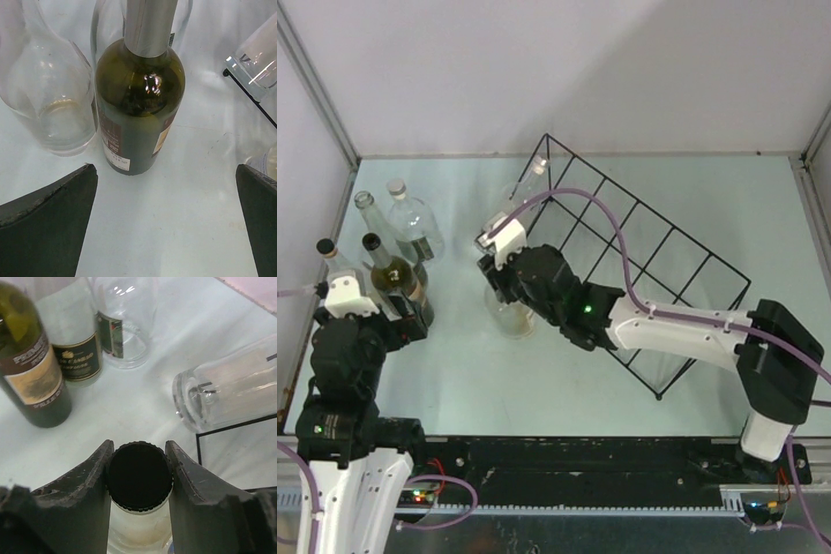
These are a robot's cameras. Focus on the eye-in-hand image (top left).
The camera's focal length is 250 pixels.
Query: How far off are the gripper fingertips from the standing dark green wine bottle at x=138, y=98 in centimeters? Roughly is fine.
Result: 6
